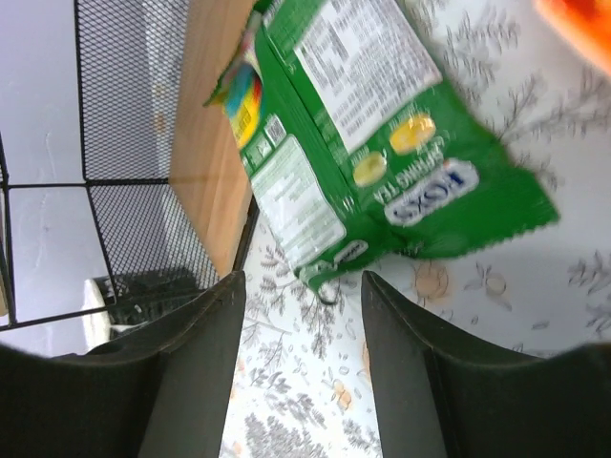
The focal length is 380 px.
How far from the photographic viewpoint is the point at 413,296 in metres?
0.178

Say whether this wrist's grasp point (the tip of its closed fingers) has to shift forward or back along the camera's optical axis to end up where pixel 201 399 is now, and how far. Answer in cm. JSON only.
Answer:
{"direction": "back", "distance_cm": 6.1}

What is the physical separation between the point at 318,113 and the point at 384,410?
126mm

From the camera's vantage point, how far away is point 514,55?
0.130 metres

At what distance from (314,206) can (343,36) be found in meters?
0.076

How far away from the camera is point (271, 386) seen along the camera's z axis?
0.305 m

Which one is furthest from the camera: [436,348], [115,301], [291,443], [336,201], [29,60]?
[29,60]

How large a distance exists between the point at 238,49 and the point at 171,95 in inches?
9.25

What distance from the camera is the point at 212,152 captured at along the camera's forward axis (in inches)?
11.94

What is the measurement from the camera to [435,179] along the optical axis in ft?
0.466

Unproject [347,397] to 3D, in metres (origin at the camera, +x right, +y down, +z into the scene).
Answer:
(0.026, 0.100, 0.227)

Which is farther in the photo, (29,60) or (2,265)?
(29,60)

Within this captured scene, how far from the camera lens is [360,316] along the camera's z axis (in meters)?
0.209

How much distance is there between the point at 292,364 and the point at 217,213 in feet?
0.441

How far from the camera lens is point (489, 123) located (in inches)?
5.49

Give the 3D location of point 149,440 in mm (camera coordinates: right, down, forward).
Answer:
(-27, 36, 65)

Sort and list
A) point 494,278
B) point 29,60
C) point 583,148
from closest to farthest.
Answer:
point 583,148, point 494,278, point 29,60

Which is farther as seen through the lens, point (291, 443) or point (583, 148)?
point (291, 443)

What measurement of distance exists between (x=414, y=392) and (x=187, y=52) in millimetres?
331

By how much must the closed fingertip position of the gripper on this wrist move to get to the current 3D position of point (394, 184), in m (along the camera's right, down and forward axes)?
(0.037, -0.039, 0.003)

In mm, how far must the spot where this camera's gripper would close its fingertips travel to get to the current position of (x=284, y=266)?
117

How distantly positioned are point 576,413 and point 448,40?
0.491ft

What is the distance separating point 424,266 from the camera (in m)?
0.171

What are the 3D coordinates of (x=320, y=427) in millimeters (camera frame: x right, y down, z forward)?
(10, 133, 255)

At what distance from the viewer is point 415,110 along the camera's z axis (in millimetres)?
141

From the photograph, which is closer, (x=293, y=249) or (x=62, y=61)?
(x=293, y=249)

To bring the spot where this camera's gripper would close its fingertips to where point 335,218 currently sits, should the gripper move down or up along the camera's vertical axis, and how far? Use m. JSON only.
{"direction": "up", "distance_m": 0.026}
